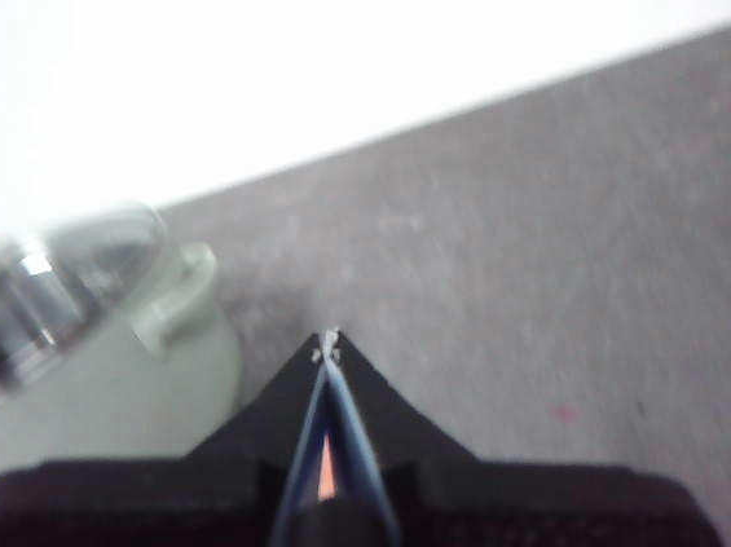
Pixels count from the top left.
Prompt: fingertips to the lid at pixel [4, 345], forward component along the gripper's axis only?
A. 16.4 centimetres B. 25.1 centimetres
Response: B

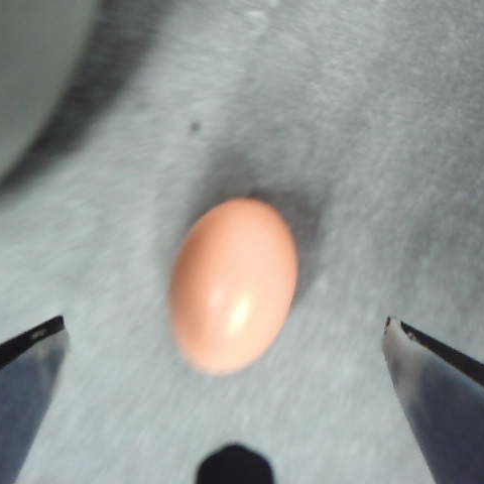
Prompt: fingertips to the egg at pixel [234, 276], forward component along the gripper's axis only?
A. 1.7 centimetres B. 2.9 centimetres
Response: A

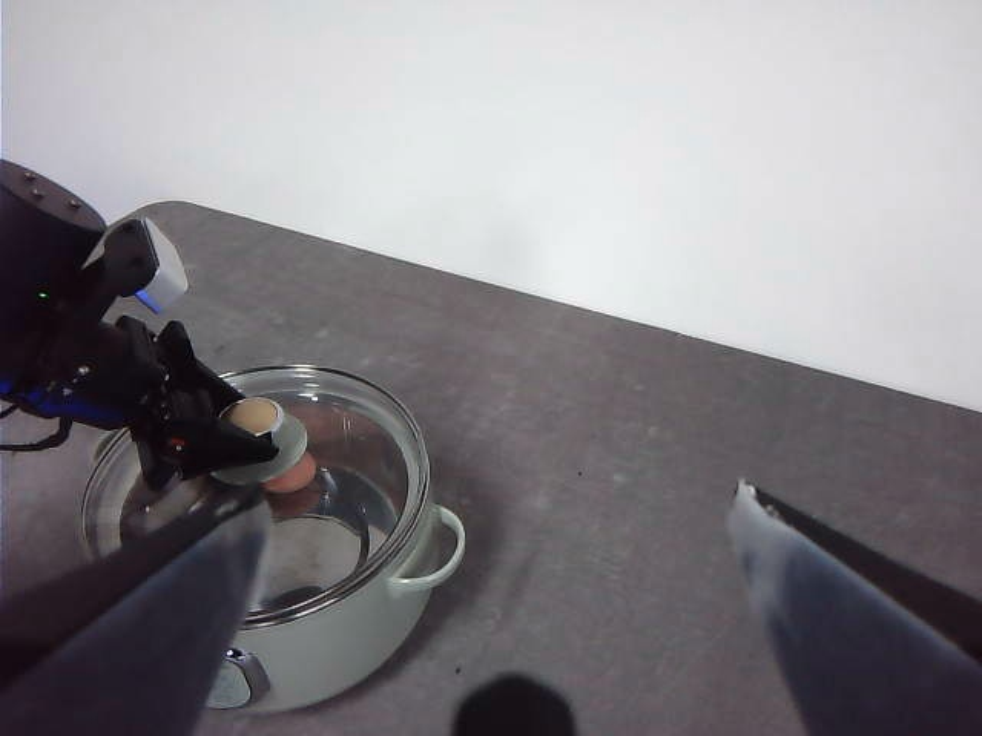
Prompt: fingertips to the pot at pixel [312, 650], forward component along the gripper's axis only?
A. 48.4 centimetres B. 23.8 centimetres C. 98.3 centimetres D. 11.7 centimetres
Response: B

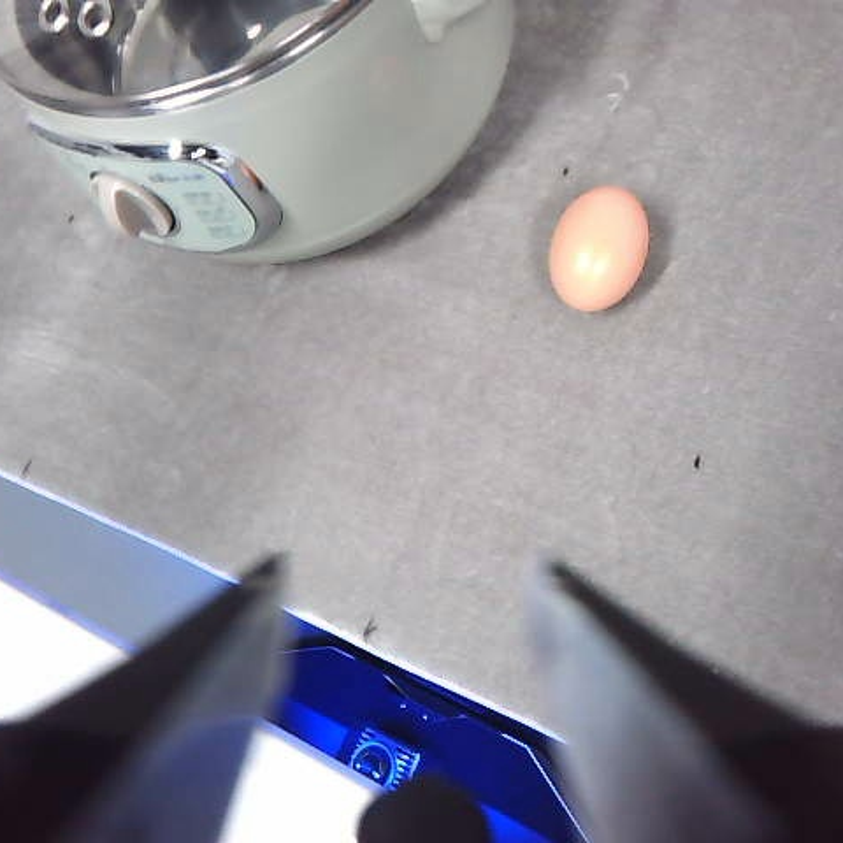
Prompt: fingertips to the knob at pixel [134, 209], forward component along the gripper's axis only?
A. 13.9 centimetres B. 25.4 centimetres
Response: B

